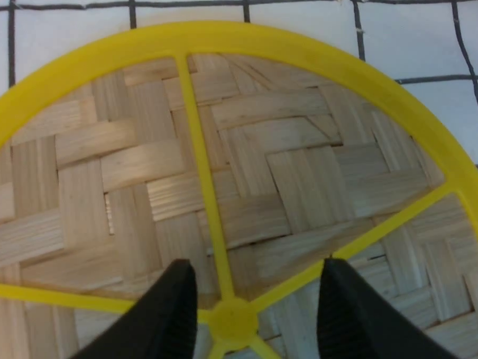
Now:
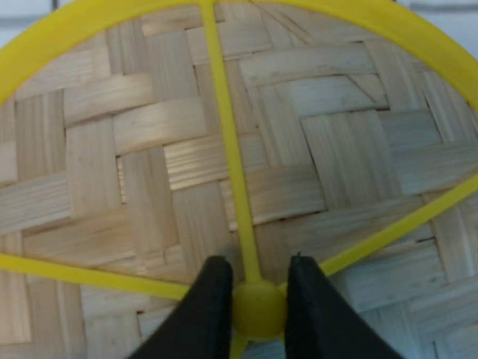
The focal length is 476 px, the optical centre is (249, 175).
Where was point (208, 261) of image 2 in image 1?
on the gripper
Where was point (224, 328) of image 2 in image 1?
on the gripper
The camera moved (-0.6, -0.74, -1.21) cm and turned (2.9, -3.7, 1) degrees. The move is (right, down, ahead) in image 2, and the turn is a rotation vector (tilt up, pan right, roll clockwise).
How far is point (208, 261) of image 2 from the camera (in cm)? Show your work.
In image 1: it moves with the camera, so can't triangulate
Estimated depth ≈ 11.1 cm
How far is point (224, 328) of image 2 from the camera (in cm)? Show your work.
In image 1: it moves with the camera, so can't triangulate
Estimated depth ≈ 9.5 cm
